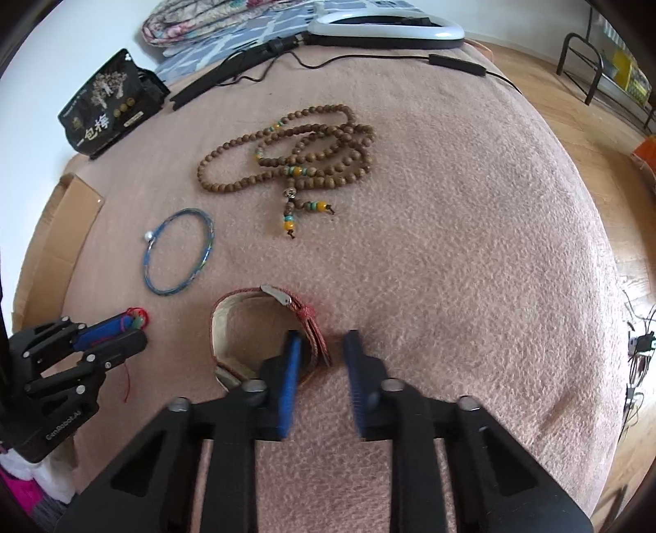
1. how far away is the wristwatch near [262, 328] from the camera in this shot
0.13 metres.
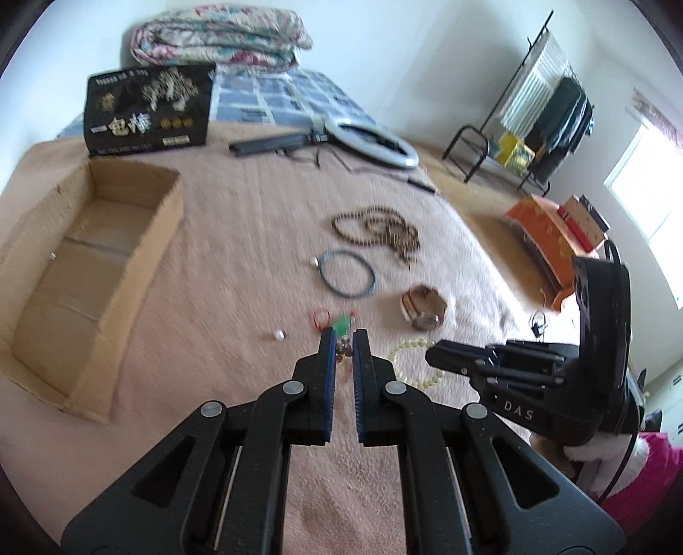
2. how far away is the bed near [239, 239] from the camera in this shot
0.29 metres.
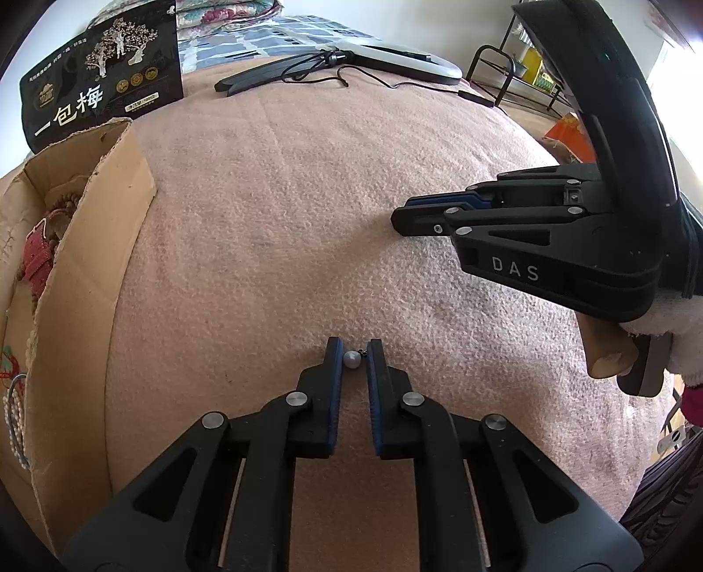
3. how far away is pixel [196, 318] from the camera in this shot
0.12 metres.
